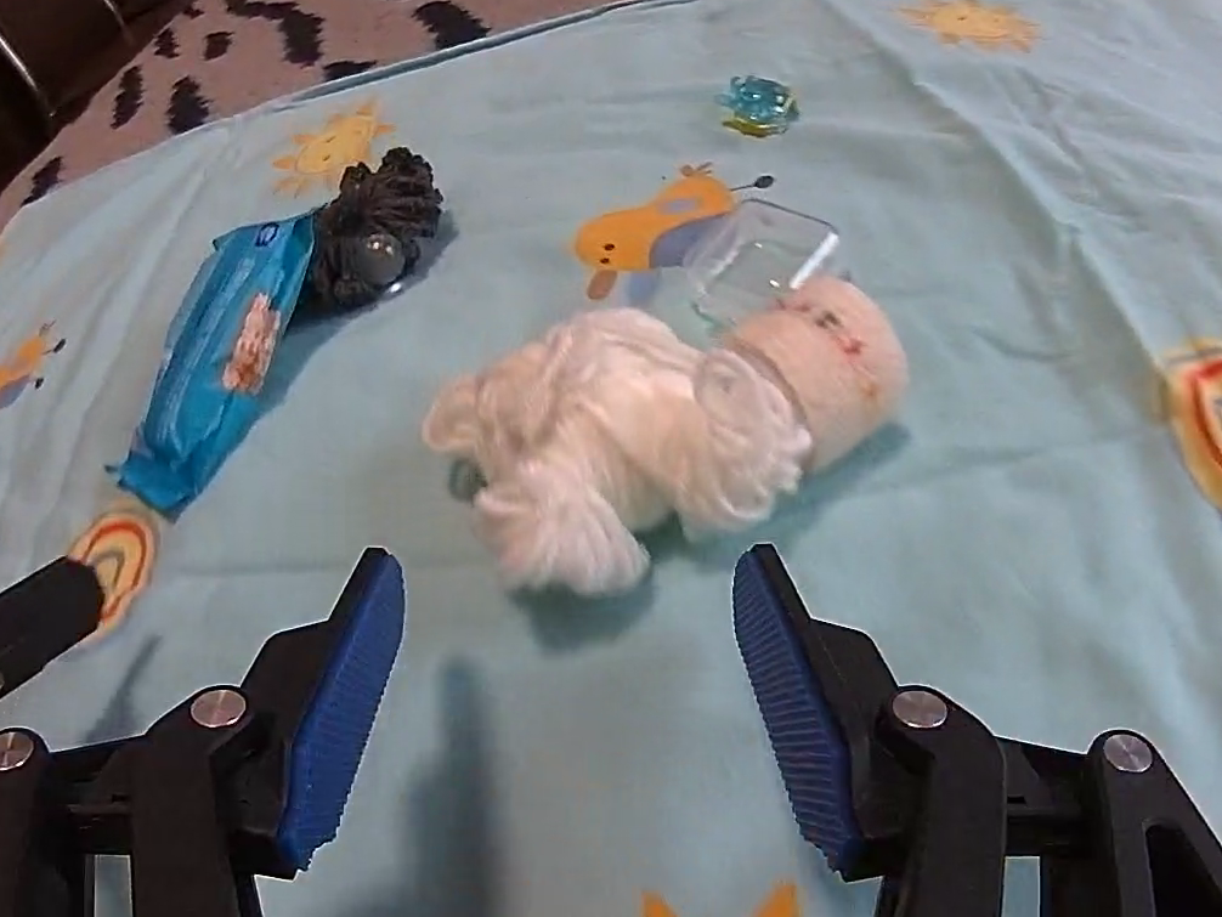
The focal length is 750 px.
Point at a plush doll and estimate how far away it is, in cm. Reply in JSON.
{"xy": [607, 430], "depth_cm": 13.3}
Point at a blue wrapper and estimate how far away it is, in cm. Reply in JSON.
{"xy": [222, 337], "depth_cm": 19.4}
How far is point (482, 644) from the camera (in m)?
0.142
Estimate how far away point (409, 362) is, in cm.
20.6
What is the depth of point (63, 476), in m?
0.214
